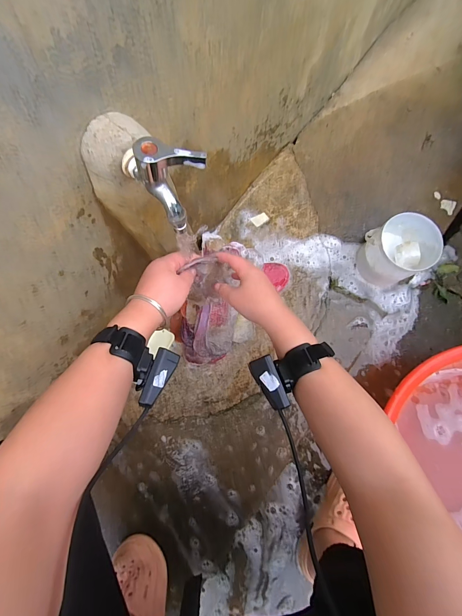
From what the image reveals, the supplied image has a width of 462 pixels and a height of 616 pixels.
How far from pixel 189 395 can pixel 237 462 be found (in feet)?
0.579

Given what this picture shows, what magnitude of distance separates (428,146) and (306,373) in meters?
0.807

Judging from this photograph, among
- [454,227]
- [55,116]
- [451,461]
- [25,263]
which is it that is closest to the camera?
[55,116]

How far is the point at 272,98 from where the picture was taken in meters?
0.579

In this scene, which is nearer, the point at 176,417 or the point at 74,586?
the point at 74,586

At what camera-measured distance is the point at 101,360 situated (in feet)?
0.986

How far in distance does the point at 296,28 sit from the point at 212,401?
0.715 m

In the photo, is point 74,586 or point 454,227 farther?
point 454,227

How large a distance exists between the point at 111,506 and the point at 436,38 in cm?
150.8

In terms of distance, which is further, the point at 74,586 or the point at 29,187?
the point at 74,586

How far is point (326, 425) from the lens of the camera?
32.5cm

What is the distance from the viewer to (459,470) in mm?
586

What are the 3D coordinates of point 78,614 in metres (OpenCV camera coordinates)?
(-0.199, 0.399, 0.380)

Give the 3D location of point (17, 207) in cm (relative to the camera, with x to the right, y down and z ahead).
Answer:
(-20.7, -9.7, 28.3)

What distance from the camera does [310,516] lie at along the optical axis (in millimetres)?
611

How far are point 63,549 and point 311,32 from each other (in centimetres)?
80.6

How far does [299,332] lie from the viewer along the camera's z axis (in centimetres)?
37.7

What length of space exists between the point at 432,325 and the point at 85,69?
0.781m

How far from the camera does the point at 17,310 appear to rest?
14.39 inches

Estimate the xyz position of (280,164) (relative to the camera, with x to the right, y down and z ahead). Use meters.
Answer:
(0.131, -0.381, 0.774)

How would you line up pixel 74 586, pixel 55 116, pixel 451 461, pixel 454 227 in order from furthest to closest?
pixel 454 227
pixel 451 461
pixel 74 586
pixel 55 116

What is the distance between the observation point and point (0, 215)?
10.80 inches

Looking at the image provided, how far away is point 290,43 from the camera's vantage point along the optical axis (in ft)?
1.662
